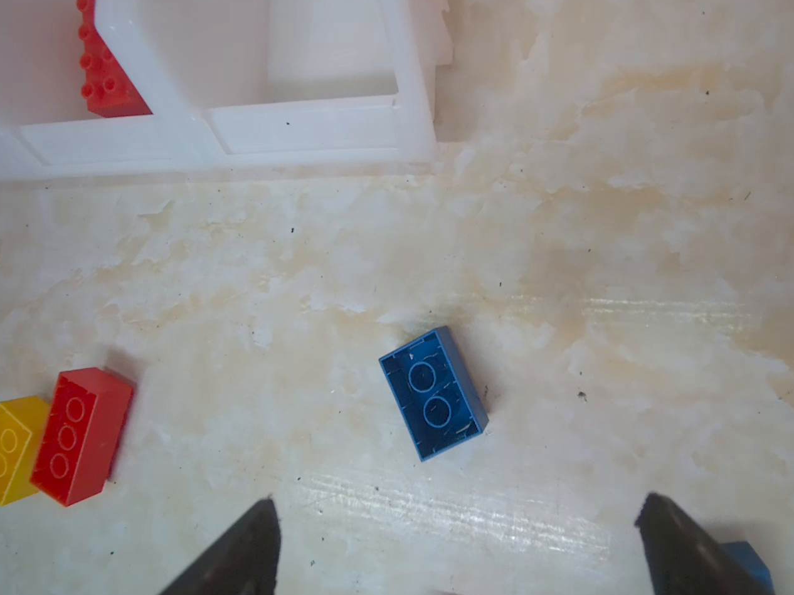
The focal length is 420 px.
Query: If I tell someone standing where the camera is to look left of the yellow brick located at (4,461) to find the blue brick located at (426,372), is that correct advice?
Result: no
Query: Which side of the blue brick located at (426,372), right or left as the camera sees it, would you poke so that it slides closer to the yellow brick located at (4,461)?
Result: right
